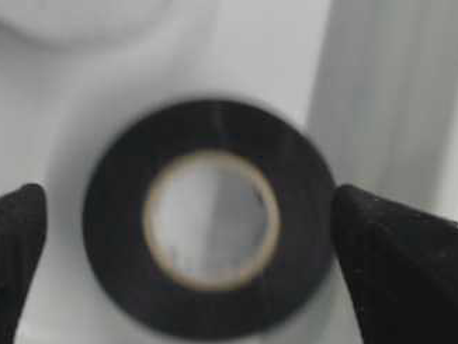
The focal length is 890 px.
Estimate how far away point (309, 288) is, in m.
0.243
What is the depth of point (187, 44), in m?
0.266
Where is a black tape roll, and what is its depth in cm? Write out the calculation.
Position in the image: (231, 128)
Edge pixels: (205, 340), (210, 100)
Apparent size = √((210 − 205)² + (340 − 100)²) = 240 px
Physical size ≈ 6.6 cm
Depth = focal length × physical size / apparent size = 890 × 6.6 / 240 = 24.5 cm
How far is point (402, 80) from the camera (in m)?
0.253
